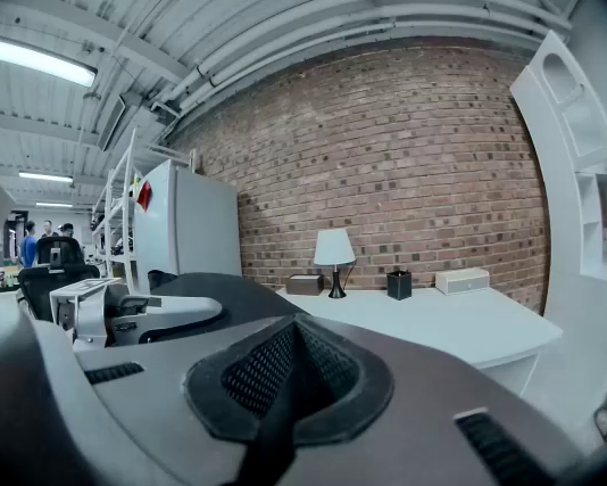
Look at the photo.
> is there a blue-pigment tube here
No.
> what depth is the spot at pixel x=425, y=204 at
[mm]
831
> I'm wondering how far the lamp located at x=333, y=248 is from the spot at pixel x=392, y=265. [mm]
384
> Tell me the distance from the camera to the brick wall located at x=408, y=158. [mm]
841
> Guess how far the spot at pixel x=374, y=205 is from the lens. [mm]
937
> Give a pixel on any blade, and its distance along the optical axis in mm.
No blade in view.
